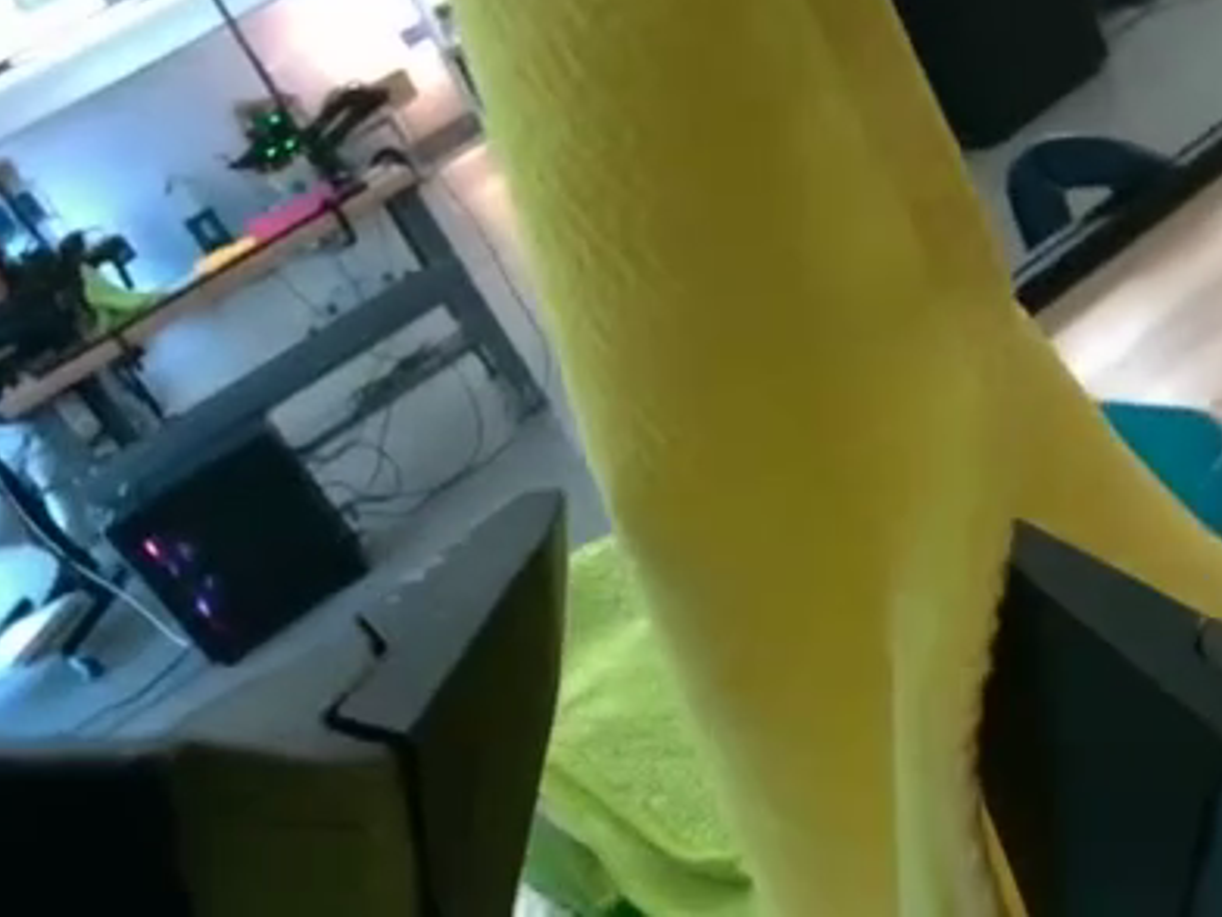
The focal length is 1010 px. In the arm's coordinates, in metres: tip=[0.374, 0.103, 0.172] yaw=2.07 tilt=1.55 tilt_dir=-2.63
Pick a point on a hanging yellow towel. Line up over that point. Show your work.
Hanging yellow towel: pixel (724, 325)
Spot straight below the gripper: (761, 540)
Gap right in the picture ≈ 0.006 m (measured parallel to the ground, though from here the point appears left of the landing spot)
Gap up in the picture ≈ -0.001 m
Picture right, in the arm's axes = (cos(yaw), sin(yaw)) = (cos(2.07), sin(2.07)) = (-0.479, 0.878)
Picture up, in the arm's axes = (-sin(yaw), cos(yaw)) = (-0.878, -0.479)
Move = gap right × picture right + gap up × picture up = 0.006 × (-0.479, 0.878) + (-0.001) × (-0.878, -0.479) = (-0.002, 0.006) m
New position = tip + move = (0.374, 0.103) + (-0.002, 0.006) = (0.372, 0.109) m
Length of the move = √((-0.002)² + 0.006²) = 0.006 m
Lined up before moving (within 0.02 m)? 0.006 < 0.02, so yes
